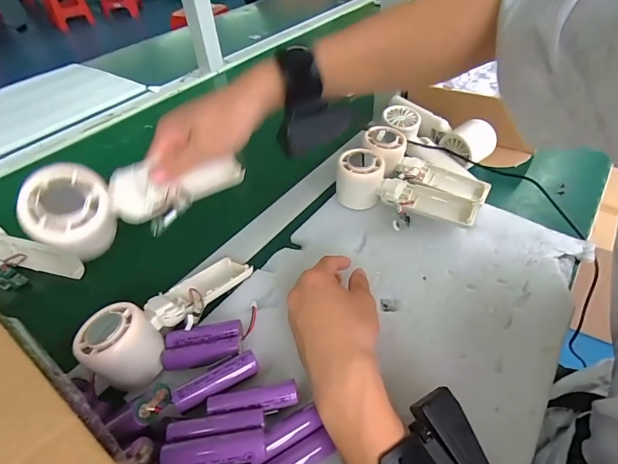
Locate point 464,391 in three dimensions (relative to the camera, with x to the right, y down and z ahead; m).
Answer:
(0.127, 0.130, 0.307)

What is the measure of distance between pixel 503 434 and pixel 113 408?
12.04 inches

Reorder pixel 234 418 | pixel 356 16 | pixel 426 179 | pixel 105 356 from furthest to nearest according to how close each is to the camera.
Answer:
pixel 356 16 > pixel 426 179 > pixel 105 356 > pixel 234 418

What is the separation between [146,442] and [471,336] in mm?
274

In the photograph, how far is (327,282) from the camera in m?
0.298

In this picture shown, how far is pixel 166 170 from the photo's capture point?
32.2 cm

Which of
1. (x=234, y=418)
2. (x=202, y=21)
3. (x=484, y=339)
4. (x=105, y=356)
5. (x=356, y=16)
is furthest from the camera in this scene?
(x=356, y=16)

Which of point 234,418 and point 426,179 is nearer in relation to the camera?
point 234,418

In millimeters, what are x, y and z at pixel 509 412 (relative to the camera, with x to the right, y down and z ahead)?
(155, 139, 292)

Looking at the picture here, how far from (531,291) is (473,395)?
0.126 m

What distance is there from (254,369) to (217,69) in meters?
0.739

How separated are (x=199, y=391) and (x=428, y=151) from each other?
15.79 inches

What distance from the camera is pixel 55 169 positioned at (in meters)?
0.272

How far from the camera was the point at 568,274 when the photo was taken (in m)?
0.379

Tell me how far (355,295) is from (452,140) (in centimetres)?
30.9

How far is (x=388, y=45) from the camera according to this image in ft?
1.024

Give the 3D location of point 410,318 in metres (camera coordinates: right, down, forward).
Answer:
(0.097, 0.082, 0.359)

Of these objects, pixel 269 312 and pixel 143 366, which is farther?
pixel 269 312

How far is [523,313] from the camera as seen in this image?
348 millimetres

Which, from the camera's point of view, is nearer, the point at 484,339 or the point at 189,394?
the point at 189,394

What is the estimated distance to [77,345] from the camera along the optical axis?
30.1 centimetres

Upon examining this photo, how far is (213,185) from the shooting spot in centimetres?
33.6

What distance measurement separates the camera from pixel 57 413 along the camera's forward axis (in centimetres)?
16.8
